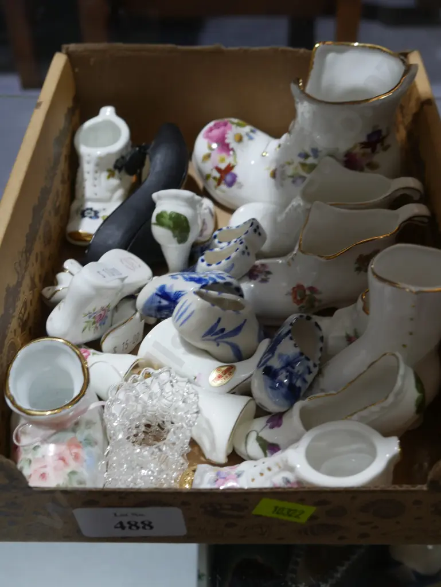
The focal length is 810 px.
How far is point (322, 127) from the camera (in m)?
0.563
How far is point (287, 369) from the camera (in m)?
0.454
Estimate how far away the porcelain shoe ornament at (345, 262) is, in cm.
53.3
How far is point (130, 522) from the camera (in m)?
0.404
